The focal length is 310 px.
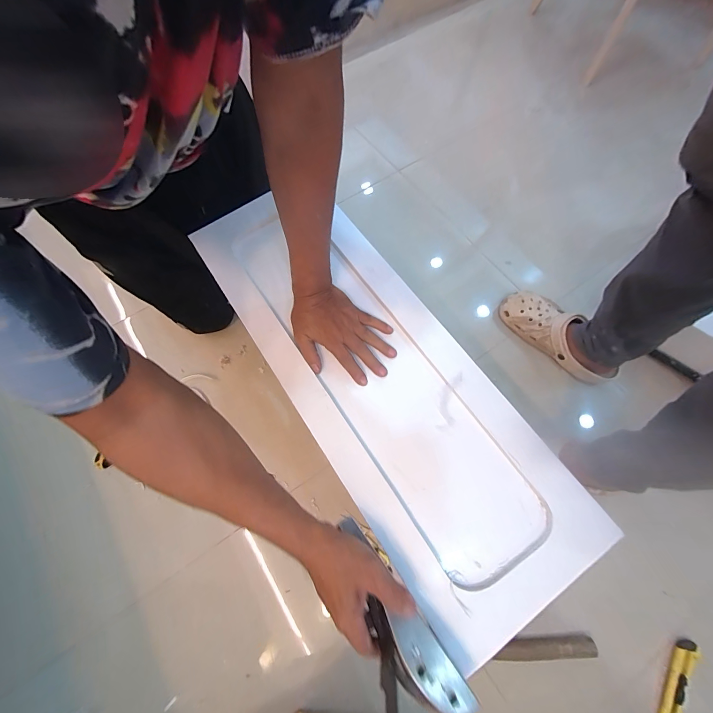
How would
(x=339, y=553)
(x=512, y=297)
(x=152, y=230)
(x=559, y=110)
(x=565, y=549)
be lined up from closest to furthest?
(x=339, y=553), (x=565, y=549), (x=152, y=230), (x=512, y=297), (x=559, y=110)

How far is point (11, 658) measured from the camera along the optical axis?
23.62 inches

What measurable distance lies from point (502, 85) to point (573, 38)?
0.284m

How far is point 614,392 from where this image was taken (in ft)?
2.410

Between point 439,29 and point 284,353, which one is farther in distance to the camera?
point 439,29

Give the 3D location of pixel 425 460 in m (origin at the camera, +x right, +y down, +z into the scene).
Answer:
(0.093, 0.140, 0.423)

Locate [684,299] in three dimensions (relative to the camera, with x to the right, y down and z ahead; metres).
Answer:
(0.494, -0.085, 0.473)

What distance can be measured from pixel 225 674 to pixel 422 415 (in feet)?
1.949

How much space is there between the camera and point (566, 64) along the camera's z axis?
129.1 cm

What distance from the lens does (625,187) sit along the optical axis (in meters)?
1.193

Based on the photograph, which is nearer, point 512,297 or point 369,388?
point 369,388

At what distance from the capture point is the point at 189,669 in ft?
1.837

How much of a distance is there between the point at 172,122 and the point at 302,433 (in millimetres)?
582

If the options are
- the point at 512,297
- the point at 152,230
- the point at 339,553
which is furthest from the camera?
the point at 512,297

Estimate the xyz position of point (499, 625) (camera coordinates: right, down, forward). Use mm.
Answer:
(159, 297, 348)

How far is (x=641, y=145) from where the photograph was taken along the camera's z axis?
3.729 feet

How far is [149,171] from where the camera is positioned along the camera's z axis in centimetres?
31.5

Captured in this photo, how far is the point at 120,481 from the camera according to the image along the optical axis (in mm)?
674

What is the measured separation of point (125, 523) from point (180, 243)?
58.3cm

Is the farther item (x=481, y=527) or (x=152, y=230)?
(x=152, y=230)

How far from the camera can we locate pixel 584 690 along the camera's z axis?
54.1 centimetres

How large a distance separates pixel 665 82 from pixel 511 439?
1.500 meters

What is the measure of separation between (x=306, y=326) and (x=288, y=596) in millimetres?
522
